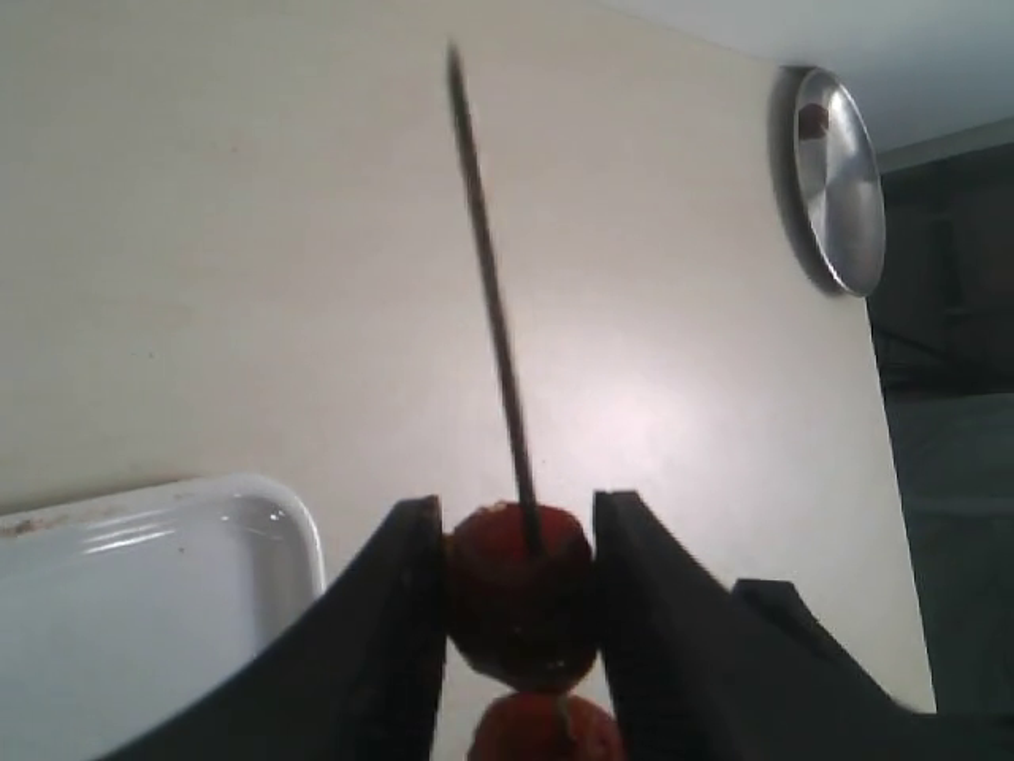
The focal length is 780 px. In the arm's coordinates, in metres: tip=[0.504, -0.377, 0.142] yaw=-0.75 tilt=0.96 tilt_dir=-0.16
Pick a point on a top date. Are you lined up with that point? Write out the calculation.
Top date: at (523, 596)
Where the gripper would land if it went straight down: (514, 553)
Offset right in the image ≈ -0.009 m
Offset up in the image ≈ -0.004 m
Image right, in the arm's axes = (cos(yaw), sin(yaw)) = (cos(-0.75), sin(-0.75)) = (0.732, -0.682)
Image up, in the arm's axes = (-sin(yaw), cos(yaw)) = (0.682, 0.732)
Move = offset right × image right + offset up × image up = -0.009 × (0.732, -0.682) + (-0.004) × (0.682, 0.732) = (-0.009, 0.003) m
New position = tip + move = (0.504, -0.377) + (-0.009, 0.003) = (0.495, -0.374) m
Length of the move = √((-0.009)² + 0.003²) = 0.009 m
Lined up (within 0.02 m)? 0.009 < 0.02, so yes
